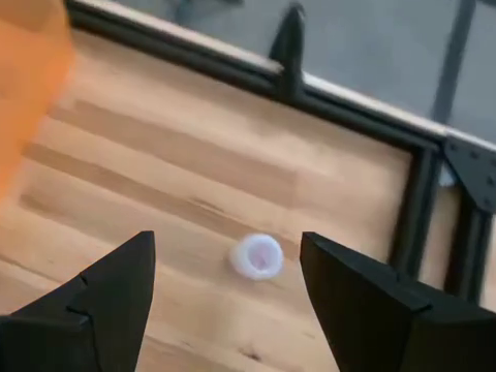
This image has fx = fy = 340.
[request] What's the fingertip-to-target distance if the target is the black frame rail located at [476, 163]? Answer in a sentence.
[reply] The gap between the jaw tips and the black frame rail located at [476, 163] is about 31.5 cm.
